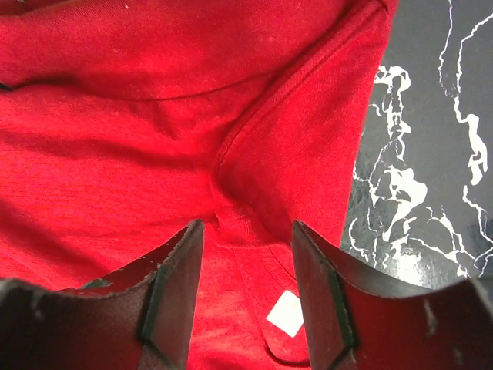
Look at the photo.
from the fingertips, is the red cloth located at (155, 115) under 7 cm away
No
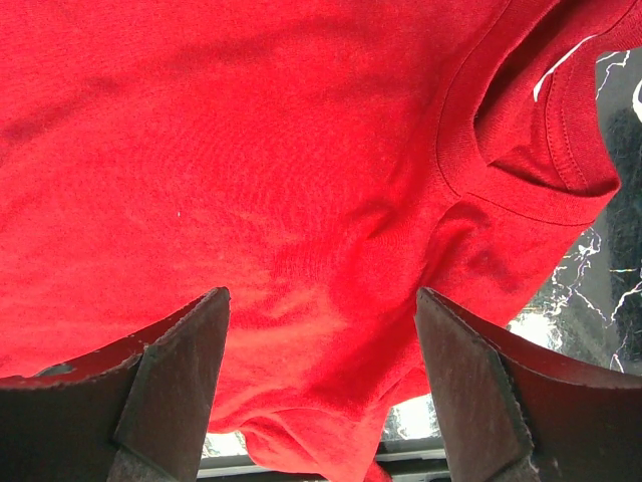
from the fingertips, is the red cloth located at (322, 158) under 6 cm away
No
